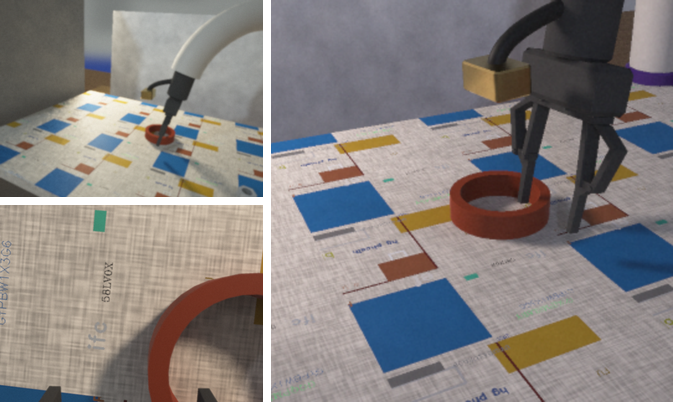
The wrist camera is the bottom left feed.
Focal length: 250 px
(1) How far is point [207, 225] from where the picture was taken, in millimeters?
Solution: The distance from the camera to point [207, 225] is 135 millimeters.
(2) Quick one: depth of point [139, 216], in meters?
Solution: From the viewpoint of this photo, point [139, 216] is 0.137 meters away.
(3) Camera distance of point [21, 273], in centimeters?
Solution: The depth of point [21, 273] is 14.3 centimeters.
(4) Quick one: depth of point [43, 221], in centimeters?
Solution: Point [43, 221] lies at roughly 14.1 centimeters from the camera.
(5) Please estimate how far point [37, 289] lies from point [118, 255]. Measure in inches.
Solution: The distance separating point [37, 289] and point [118, 255] is roughly 2.0 inches.
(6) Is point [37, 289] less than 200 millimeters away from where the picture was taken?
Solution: yep
